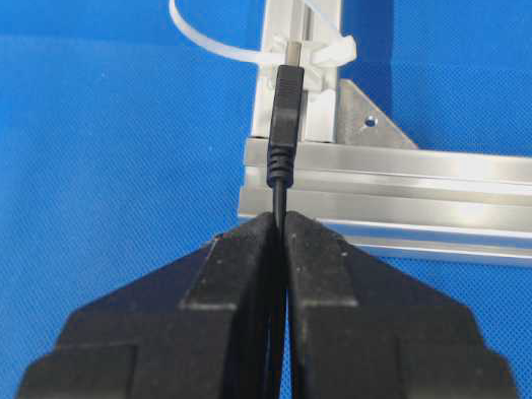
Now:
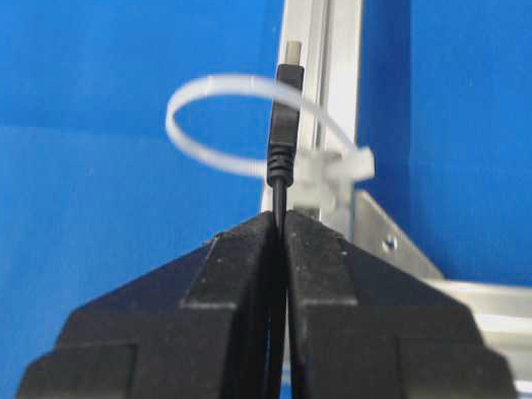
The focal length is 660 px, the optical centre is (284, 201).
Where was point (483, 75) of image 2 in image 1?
out of view
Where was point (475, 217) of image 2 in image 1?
[452, 107]
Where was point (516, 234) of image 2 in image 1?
[488, 120]
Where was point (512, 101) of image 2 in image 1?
[487, 5]
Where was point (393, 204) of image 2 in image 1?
[377, 97]
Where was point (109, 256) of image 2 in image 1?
[120, 145]
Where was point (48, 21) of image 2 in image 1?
out of view
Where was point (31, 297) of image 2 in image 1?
[51, 181]
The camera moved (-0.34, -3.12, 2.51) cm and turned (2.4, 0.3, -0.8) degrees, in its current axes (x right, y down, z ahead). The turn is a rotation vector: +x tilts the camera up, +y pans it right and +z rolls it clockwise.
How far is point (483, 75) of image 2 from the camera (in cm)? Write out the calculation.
Match in image 1: out of view, so can't triangulate
Depth: about 26.9 cm
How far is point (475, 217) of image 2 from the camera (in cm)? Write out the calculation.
Match in image 1: (452, 107)
Lens distortion: small
Without the rotation = (452, 107) rotated by (-2.4, -0.3, 0.8) degrees = (449, 137)
Disparity in y = 137 - 217 = -80 px
Pixels from centre = 137 - 201 = -64 px
Depth = (focal length * move down - pixels from centre * move ahead) / disparity = (660 * (-3.12) - (-64) * 2.51) / (-80) = (-2059.2 - (-160.64)) / (-80) = -1898.56 / (-80) = 23.7 cm
